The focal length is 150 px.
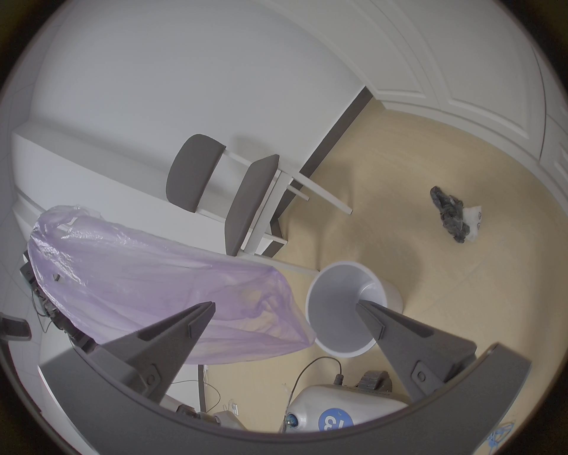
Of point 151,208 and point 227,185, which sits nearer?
point 151,208

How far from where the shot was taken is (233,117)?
2.400 ft

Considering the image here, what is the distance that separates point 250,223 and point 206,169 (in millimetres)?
443

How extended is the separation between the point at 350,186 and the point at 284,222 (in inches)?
22.13

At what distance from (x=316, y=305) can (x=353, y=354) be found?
183mm

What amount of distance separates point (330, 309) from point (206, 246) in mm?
843

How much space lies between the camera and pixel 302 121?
2.662 ft

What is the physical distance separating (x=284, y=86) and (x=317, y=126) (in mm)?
313

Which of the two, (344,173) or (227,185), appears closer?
(344,173)

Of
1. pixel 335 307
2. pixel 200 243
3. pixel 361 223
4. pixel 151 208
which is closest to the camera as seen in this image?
pixel 335 307

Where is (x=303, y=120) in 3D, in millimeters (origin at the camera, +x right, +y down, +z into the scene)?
(122, -650, 811)

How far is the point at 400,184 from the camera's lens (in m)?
0.499

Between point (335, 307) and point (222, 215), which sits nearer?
point (335, 307)

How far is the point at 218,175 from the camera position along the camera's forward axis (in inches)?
36.91

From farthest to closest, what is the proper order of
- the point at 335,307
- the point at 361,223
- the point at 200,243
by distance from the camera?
1. the point at 200,243
2. the point at 361,223
3. the point at 335,307

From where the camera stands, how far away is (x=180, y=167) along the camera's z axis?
64.0 cm

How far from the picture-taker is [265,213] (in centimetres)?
51.0

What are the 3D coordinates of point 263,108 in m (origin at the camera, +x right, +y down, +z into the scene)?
(-0.118, -0.674, 0.731)

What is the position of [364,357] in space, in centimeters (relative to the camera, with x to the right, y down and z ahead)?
(27.7, 44.7, 39.0)

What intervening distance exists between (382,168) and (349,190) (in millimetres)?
194

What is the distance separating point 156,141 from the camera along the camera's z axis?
68.7 cm

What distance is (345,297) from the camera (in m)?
0.479

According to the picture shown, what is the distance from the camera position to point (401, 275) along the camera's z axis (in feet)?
1.349
